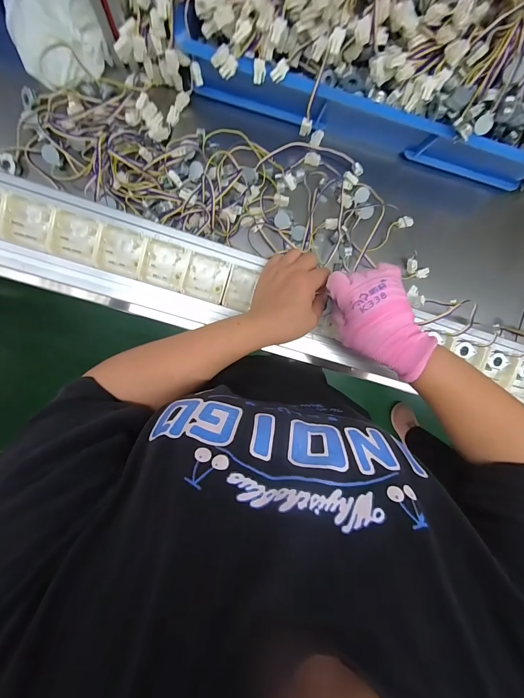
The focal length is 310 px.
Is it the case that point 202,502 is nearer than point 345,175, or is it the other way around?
point 202,502

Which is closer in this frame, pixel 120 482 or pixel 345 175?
pixel 120 482

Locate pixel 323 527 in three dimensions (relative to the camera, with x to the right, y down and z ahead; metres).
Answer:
(0.040, 0.117, 0.202)

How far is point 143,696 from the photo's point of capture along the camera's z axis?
0.411 ft

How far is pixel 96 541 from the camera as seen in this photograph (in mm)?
163

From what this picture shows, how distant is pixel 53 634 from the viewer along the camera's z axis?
12.8 centimetres

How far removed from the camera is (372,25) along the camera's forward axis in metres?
0.359

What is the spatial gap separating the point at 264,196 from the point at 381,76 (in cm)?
21.2

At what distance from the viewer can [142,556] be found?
160 millimetres

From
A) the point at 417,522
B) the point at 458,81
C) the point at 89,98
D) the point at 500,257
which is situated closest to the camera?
the point at 417,522

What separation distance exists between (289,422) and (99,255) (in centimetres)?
28.5

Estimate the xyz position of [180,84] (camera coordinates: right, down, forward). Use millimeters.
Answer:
(-125, -405, 473)

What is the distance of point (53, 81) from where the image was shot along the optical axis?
0.445m

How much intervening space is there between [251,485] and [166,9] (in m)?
0.545

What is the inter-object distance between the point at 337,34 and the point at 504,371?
0.479 meters

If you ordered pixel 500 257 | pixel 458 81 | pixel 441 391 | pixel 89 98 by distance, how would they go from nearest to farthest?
pixel 441 391 → pixel 458 81 → pixel 89 98 → pixel 500 257

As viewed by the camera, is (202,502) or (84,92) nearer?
(202,502)

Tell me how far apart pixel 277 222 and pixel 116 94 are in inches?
11.94

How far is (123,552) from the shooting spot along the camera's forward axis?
160 mm

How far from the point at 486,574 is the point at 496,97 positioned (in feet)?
1.847

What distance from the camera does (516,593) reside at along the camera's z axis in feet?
0.607

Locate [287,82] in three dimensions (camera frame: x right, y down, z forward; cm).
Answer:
(3.4, -36.1, 41.9)

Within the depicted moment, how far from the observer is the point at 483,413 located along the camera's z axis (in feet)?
0.988
